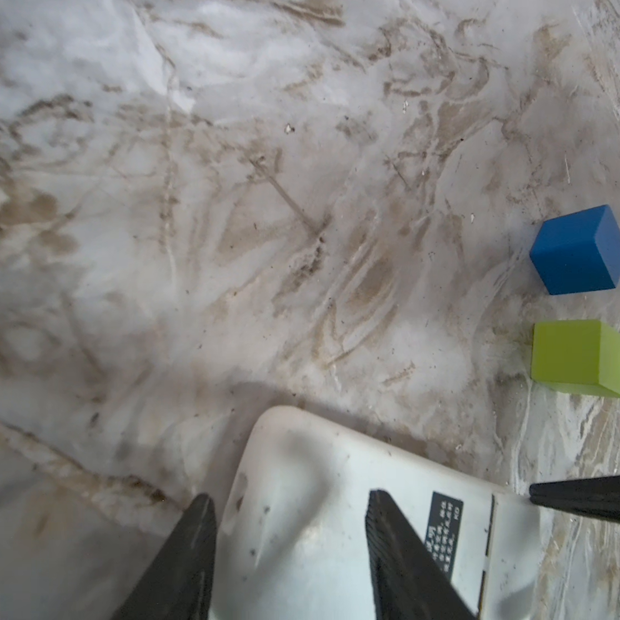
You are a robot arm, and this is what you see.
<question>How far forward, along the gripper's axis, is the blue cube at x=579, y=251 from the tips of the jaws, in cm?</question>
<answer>11.5</answer>
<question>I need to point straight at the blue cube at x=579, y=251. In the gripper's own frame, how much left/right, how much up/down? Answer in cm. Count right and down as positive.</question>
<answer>14.6, -2.6</answer>
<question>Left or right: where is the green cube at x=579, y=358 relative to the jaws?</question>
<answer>right</answer>
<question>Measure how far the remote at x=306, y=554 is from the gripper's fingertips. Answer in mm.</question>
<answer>16</answer>
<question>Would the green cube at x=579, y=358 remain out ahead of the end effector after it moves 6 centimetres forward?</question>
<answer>yep</answer>
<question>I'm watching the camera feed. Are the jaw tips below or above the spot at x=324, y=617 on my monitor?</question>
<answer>above</answer>
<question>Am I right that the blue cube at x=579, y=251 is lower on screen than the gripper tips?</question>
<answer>nope</answer>
